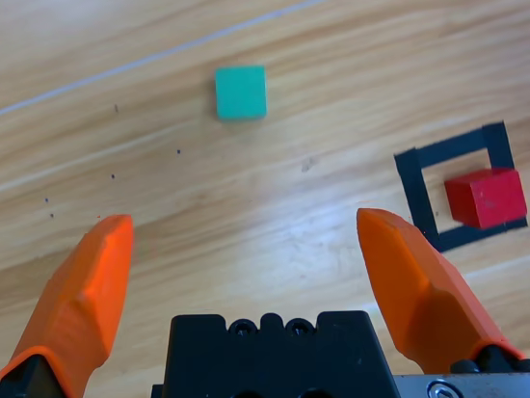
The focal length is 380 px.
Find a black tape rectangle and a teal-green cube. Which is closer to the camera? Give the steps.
Black tape rectangle: at (415, 192), depth ≈ 35.1 cm
Teal-green cube: at (240, 92), depth ≈ 30.7 cm
Depths: 30.7 < 35.1
Closer to the camera: teal-green cube
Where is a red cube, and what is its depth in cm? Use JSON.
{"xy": [486, 198], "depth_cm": 31.0}
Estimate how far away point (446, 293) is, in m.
0.09
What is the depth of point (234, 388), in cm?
6.6
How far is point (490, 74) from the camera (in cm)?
33.7
